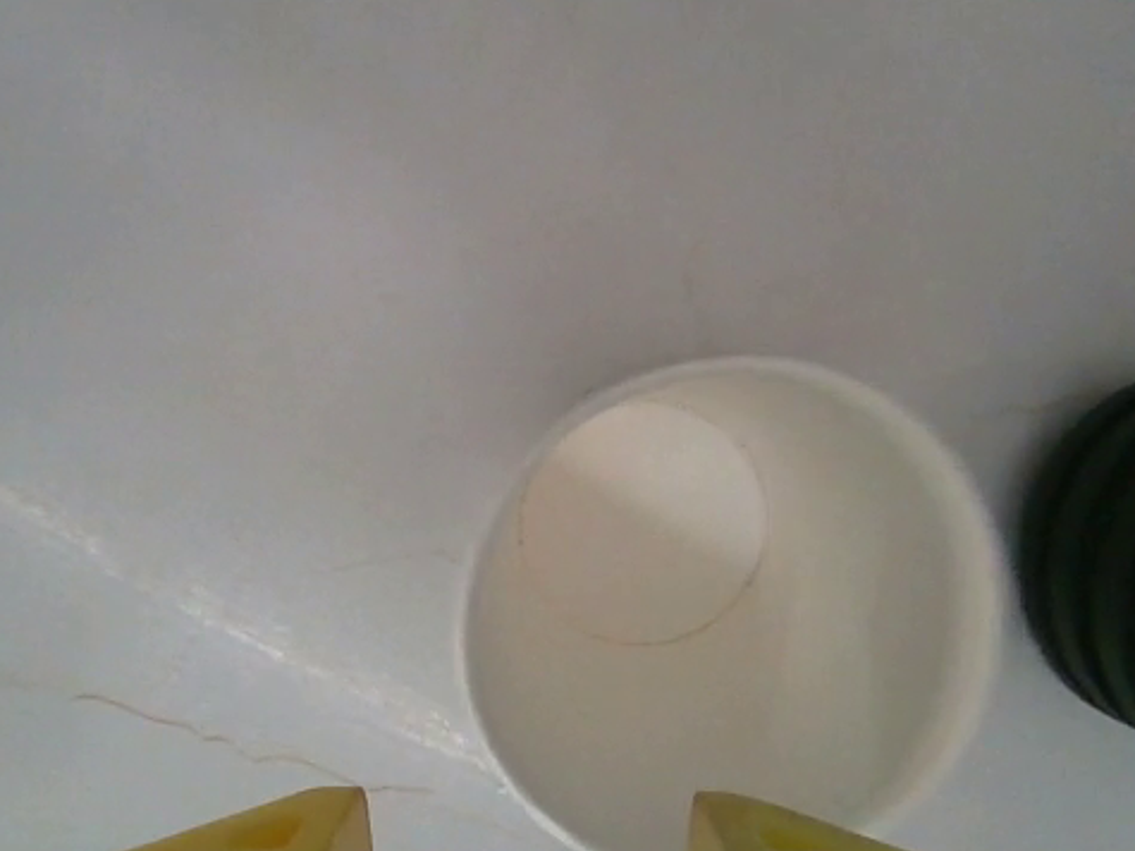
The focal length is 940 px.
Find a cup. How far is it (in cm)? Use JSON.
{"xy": [734, 594], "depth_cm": 24.2}
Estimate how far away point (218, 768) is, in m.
0.246
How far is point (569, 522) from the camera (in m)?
0.237
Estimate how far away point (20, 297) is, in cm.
22.3
